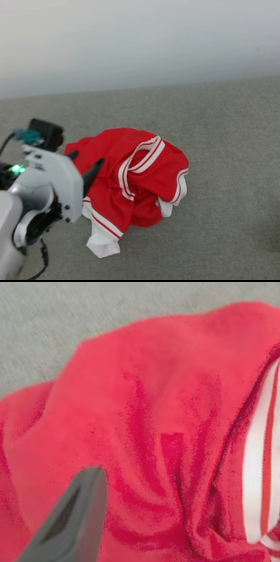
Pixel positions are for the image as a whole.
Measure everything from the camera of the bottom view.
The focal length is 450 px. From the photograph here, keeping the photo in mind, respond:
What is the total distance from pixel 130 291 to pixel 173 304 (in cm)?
3.3

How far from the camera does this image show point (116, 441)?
0.180m

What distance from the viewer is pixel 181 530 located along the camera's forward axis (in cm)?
17.2

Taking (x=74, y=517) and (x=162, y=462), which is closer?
(x=74, y=517)

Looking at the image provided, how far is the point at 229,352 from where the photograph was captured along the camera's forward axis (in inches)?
7.23

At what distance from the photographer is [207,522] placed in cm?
17.1

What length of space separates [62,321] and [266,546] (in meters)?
0.198

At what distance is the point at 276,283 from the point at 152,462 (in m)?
0.205

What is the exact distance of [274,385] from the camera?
16.8cm

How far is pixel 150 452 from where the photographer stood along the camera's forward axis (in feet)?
0.576

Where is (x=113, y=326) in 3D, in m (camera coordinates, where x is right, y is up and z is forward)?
(-0.016, 0.062, 0.293)

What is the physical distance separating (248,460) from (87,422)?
0.216 ft

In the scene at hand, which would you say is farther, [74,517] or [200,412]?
[200,412]

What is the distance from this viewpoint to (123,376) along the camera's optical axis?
0.197 m

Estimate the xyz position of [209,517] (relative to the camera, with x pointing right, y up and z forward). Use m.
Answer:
(0.027, -0.037, 0.171)

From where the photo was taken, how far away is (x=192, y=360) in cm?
18.2
